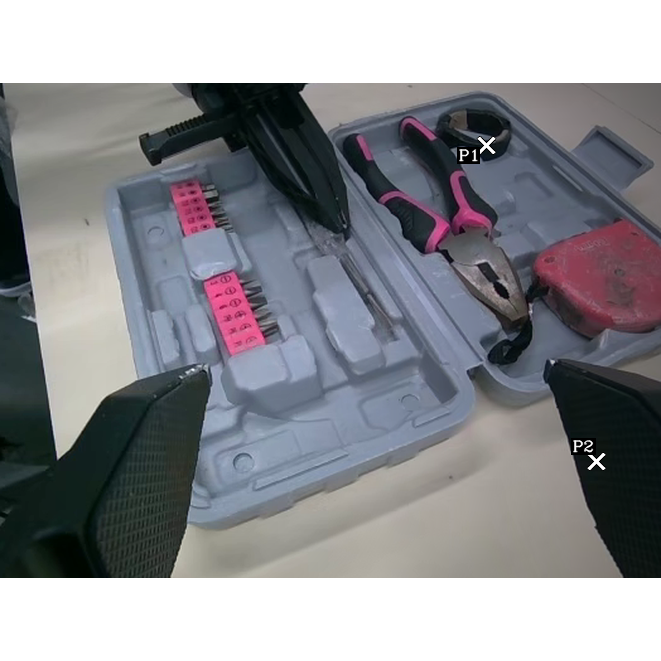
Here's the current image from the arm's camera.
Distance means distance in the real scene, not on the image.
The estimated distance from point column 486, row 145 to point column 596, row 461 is 25.8 cm.
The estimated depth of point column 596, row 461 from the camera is 8.5 cm.
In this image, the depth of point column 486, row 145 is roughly 29.9 cm.
